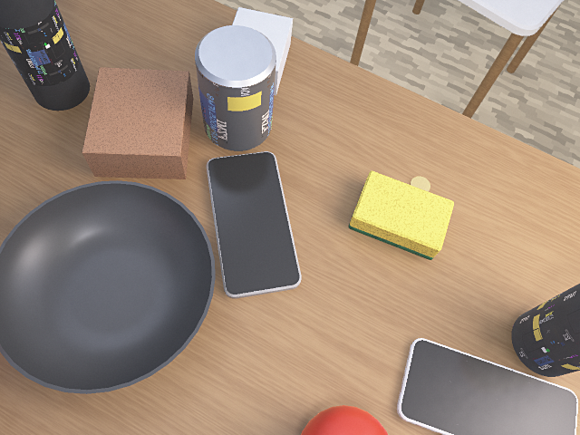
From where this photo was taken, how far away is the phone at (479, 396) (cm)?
44.0 centimetres
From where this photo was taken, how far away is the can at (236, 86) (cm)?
44.4 centimetres
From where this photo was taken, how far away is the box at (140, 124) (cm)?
49.2 centimetres
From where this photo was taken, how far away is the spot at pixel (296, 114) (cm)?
56.7 centimetres
